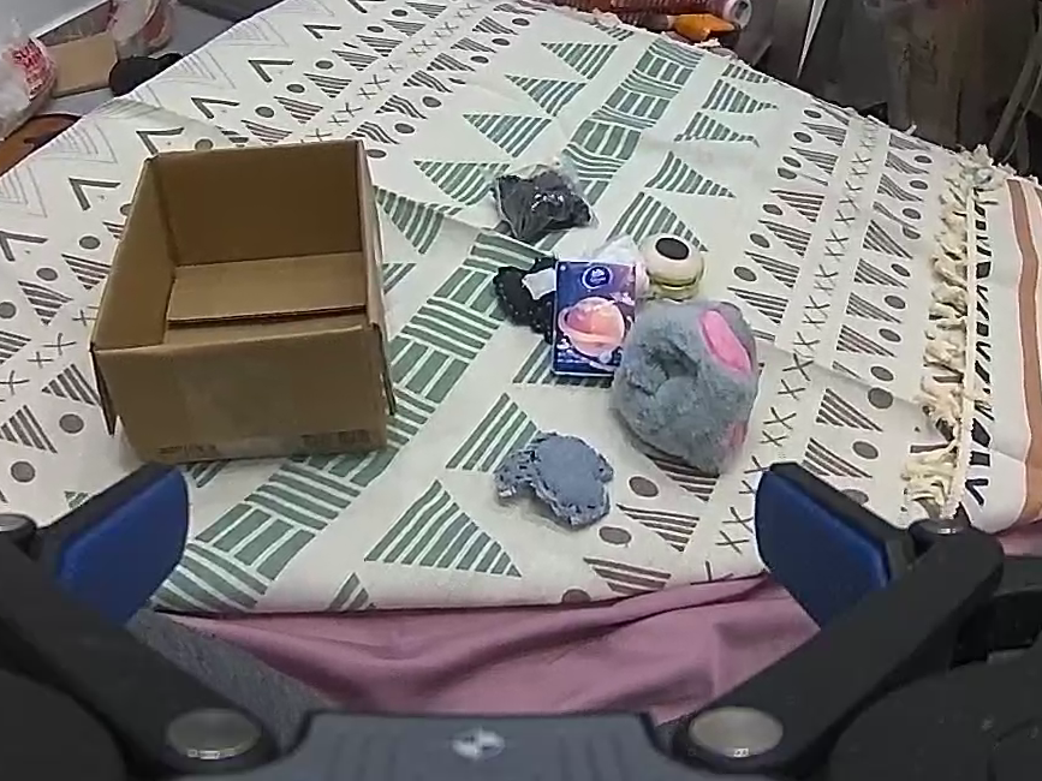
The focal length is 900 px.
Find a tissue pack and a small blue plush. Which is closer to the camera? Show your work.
Tissue pack: at (588, 317), depth ~ 55.8 cm
Small blue plush: at (554, 480), depth ~ 47.9 cm
Comparison: 47.9 < 55.8
Answer: small blue plush
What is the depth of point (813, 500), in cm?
11.6
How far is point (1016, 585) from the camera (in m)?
0.079
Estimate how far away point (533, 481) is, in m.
0.475
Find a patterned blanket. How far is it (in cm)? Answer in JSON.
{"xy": [726, 131], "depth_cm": 79.7}
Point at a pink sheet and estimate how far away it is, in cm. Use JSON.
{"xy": [486, 642], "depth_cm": 40.9}
